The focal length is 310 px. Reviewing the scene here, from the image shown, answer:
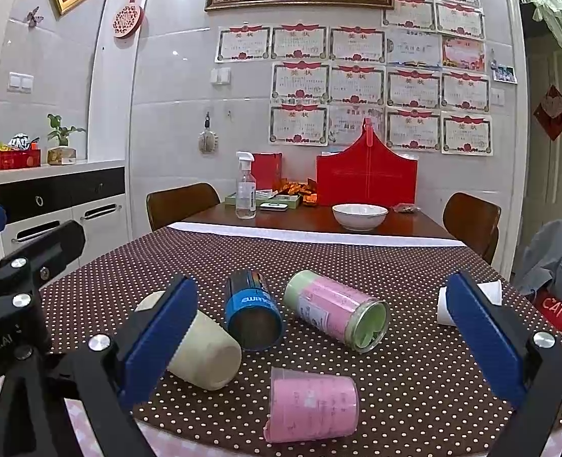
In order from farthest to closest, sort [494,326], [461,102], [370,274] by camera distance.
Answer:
[461,102], [370,274], [494,326]

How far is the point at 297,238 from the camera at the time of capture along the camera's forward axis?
0.81 meters

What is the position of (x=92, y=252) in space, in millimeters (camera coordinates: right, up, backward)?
(-984, -153, -1419)

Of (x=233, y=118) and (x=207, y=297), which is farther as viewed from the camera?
(x=233, y=118)

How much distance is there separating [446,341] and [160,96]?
170.5cm

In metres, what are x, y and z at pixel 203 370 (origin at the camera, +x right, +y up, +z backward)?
(-0.074, -0.133, -0.266)

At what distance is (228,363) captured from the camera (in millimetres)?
288

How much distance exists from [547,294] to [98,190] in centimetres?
187.0

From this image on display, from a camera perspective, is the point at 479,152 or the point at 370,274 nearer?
the point at 370,274

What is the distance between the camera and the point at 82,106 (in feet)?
5.17

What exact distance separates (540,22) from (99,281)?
229.9 cm

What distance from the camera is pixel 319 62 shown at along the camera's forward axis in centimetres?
133.3

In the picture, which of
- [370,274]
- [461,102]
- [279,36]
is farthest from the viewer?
[279,36]

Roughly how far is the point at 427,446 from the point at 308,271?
28.3cm

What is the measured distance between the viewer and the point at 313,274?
428mm

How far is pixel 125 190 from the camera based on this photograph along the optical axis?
65.92 inches

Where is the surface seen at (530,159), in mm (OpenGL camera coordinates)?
(1971, 488, -1868)

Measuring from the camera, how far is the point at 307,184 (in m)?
1.42

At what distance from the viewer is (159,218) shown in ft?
3.25

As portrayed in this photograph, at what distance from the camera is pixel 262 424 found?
246 millimetres

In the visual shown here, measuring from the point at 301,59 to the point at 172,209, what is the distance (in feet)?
3.02

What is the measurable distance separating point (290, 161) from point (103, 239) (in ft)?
3.57

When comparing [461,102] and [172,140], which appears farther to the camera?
[172,140]
